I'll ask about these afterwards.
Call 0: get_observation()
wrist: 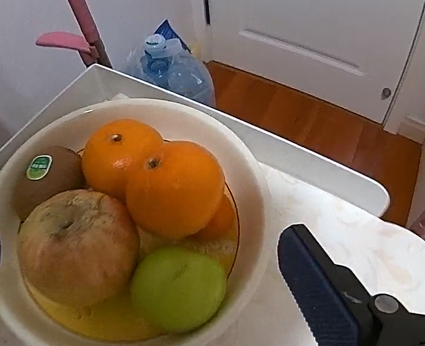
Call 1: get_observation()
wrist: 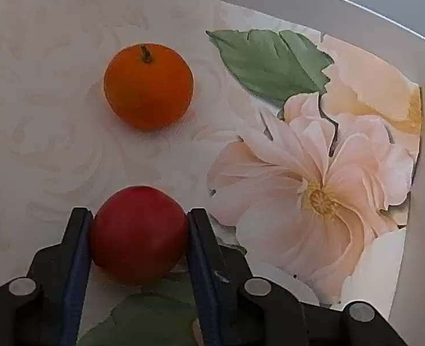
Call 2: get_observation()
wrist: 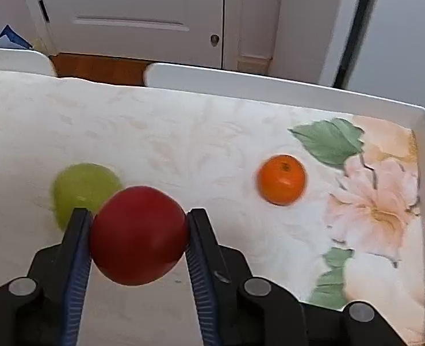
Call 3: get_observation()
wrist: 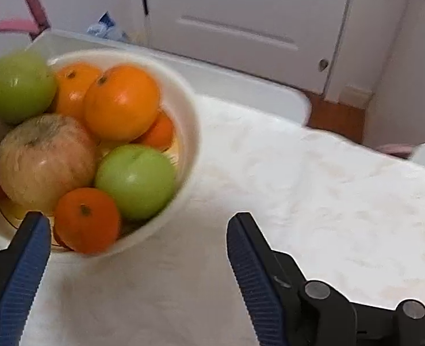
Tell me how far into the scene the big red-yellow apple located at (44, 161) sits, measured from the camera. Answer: Roughly 19.4 cm.
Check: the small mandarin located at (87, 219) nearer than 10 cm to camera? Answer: Nope.
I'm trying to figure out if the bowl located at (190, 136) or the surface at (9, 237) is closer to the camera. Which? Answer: The surface at (9, 237).
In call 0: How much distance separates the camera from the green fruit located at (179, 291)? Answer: Roughly 17.3 cm.
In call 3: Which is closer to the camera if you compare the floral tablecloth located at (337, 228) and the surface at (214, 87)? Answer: The floral tablecloth located at (337, 228).
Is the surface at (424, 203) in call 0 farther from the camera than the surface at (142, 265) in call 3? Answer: Yep.
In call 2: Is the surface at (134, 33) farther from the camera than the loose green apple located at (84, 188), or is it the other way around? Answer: The surface at (134, 33).
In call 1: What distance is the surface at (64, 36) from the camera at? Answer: Roughly 17.4 cm.
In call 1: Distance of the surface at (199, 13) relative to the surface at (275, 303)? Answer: Roughly 16.5 cm.
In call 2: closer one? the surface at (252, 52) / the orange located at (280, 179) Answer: The orange located at (280, 179).
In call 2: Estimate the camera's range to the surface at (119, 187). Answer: Roughly 23.7 cm.
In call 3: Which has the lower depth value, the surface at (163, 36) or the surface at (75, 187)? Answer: The surface at (75, 187).
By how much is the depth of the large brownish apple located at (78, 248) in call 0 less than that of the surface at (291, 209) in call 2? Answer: 10.6 cm.
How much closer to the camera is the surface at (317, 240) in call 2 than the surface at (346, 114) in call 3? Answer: 105.1 cm.
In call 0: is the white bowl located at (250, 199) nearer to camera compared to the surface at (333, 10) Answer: Yep.
